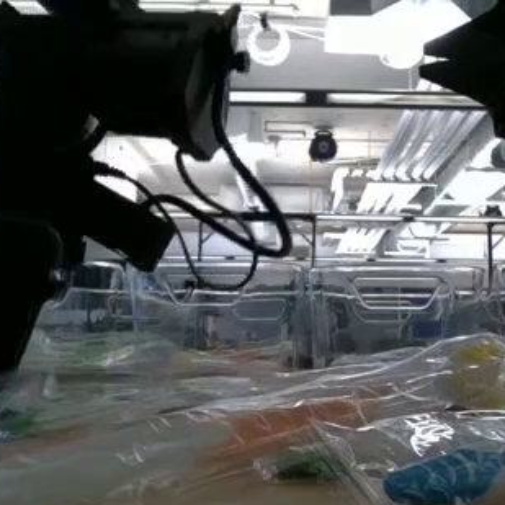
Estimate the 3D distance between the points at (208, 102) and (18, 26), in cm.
10.8
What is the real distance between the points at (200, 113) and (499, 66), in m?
0.315
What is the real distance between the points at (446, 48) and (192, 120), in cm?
26.4
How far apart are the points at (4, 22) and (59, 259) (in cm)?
15.5
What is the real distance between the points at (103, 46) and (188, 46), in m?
0.047
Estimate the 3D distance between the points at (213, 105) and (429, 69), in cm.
25.8
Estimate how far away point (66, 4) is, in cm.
31.0
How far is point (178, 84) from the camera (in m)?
0.262
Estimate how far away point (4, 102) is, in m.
0.283
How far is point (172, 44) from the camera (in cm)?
26.3
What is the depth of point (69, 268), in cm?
39.7
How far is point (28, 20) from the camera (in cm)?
28.6
